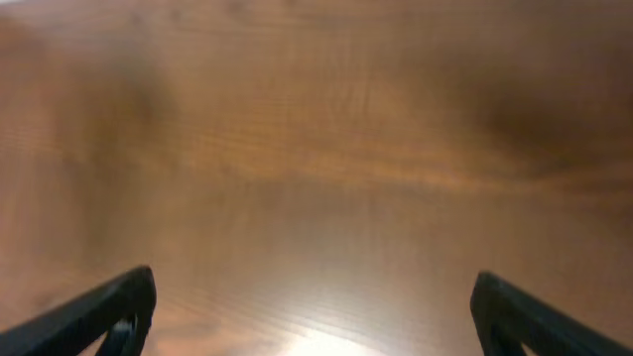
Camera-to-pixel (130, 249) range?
Around 0.428 m.

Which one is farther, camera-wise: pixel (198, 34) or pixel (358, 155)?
That's pixel (198, 34).

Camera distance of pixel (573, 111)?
Maybe 0.293 m.

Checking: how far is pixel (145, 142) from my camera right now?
Roughly 0.457 m from the viewpoint.

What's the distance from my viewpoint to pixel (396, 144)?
It's about 0.340 m away.

